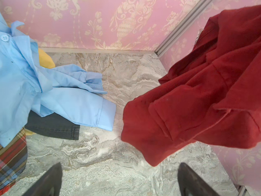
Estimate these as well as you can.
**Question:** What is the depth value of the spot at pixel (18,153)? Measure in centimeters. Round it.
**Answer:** Estimated at 26 cm.

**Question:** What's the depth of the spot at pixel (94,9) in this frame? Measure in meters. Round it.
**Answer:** The depth is 0.43 m.

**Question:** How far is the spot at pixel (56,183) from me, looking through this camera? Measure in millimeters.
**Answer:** The spot at pixel (56,183) sits about 86 mm away.

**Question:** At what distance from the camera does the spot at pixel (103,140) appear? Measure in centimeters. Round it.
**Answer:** Somewhere near 41 cm.

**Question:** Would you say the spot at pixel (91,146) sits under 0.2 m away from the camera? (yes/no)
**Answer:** No.

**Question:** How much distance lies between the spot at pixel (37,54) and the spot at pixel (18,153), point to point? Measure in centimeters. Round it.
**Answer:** Close to 22 cm.

